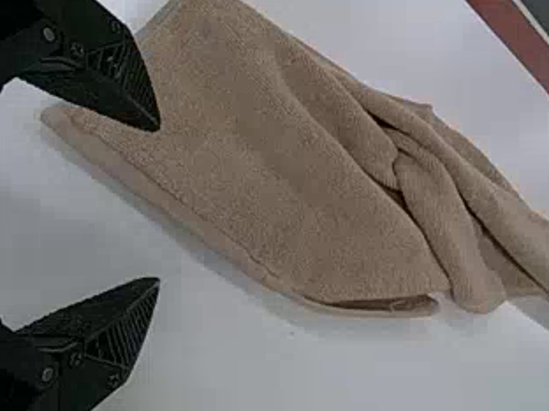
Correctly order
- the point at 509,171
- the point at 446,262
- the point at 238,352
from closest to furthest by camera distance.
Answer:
the point at 238,352 < the point at 446,262 < the point at 509,171

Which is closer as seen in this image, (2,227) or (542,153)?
(2,227)

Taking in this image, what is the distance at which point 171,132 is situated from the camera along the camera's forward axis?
260 millimetres

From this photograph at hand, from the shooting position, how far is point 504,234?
0.349 m

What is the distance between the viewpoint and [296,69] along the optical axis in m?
0.288

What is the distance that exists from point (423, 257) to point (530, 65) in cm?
292.7

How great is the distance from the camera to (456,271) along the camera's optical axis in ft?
1.066

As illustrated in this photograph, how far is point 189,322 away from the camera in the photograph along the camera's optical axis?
0.796ft

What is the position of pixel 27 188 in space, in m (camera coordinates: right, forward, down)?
(-0.136, 0.219, -0.009)

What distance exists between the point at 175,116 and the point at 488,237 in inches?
12.28

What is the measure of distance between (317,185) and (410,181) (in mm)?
87

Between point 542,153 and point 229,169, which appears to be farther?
point 542,153

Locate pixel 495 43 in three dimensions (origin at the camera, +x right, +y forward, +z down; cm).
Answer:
(31.5, 51.7, -23.2)

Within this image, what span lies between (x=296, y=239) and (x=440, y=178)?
0.454 ft

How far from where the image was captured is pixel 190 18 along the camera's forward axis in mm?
272

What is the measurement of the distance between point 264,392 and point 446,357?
0.181m

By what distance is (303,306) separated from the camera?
0.280 metres

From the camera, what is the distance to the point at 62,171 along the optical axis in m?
0.230

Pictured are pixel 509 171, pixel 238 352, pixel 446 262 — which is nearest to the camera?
pixel 238 352

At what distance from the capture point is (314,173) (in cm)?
28.6

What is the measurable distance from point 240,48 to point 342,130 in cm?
9.8

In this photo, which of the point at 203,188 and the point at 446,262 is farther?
the point at 446,262

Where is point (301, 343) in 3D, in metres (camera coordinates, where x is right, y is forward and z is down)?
(0.020, 0.274, 0.100)
